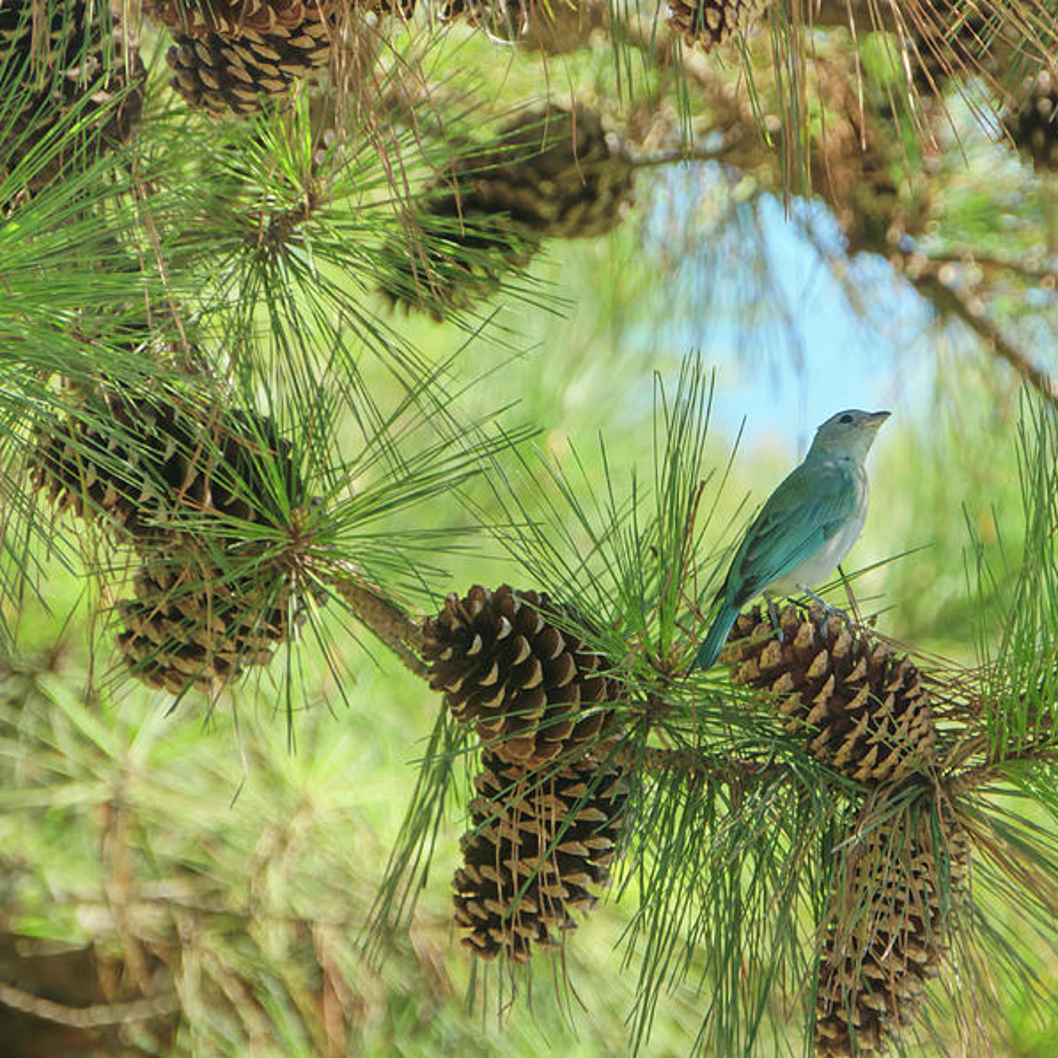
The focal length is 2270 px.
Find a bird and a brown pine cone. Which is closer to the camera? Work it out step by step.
Bird: at (801, 523), depth ~ 120.8 cm
Brown pine cone: at (886, 933), depth ~ 101.0 cm
Depths: 101.0 < 120.8
Answer: brown pine cone
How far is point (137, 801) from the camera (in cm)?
159.8
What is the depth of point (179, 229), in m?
1.11
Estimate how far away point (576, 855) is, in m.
1.03
